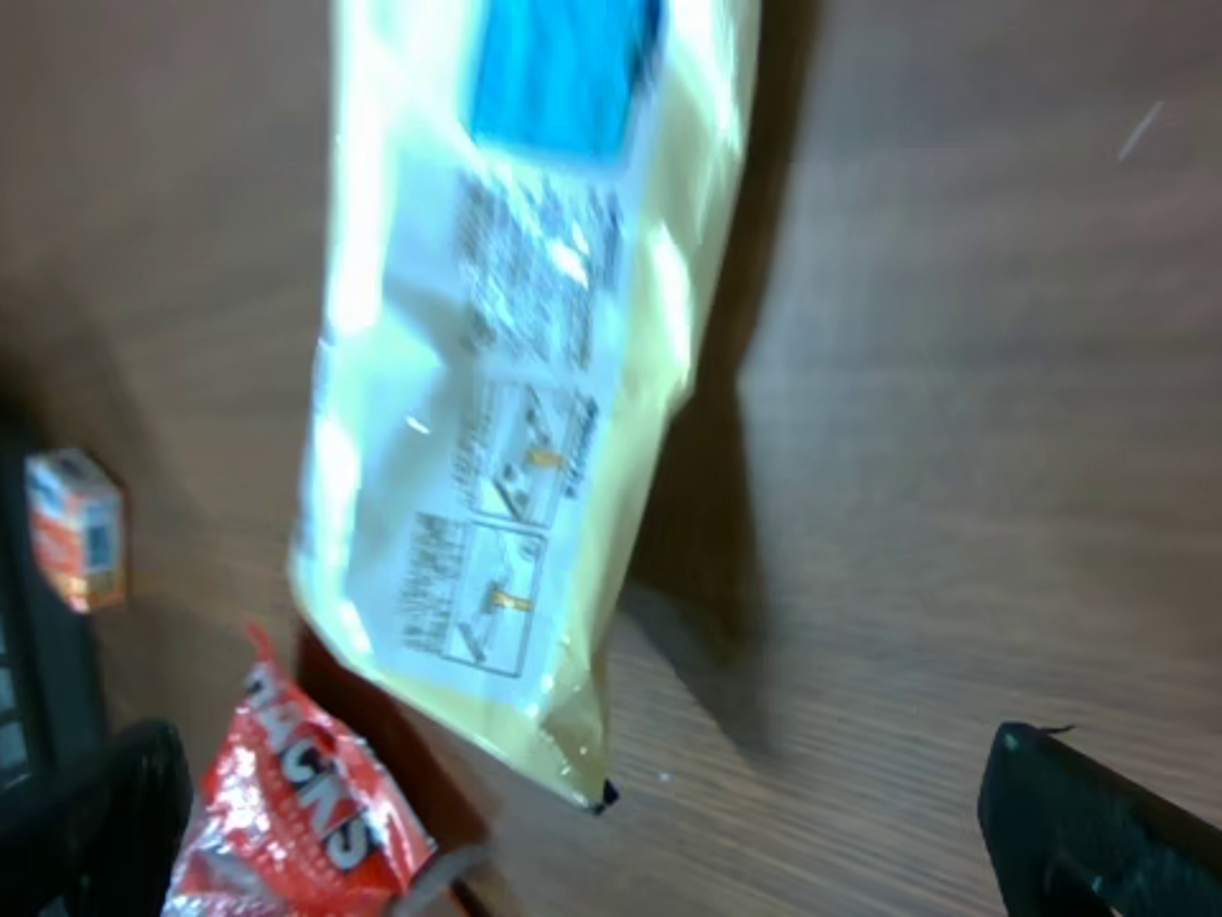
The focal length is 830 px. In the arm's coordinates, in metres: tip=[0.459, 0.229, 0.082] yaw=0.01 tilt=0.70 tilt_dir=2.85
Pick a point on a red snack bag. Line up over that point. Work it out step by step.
Red snack bag: pixel (306, 844)
Spot straight below the gripper: (882, 547)
Gap right in the picture: about -0.181 m
Gap up in the picture: about -0.145 m
Picture right, in the arm's axes = (cos(yaw), sin(yaw)) = (cos(0.01), sin(0.01)) = (1.000, 0.010)
Picture up, in the arm's axes = (-sin(yaw), cos(yaw)) = (-0.010, 1.000)
Move = gap right * picture right + gap up * picture up = -0.181 * (1.000, 0.010) + (-0.145) * (-0.010, 1.000) = (-0.180, -0.147) m
New position = tip + move = (0.459, 0.229) + (-0.180, -0.147) = (0.279, 0.082) m
Length of the move = sqrt((-0.180)^2 + (-0.147)^2) = 0.232 m
Already lined up (within 0.02 m)? 0.232 >= 0.02, so no
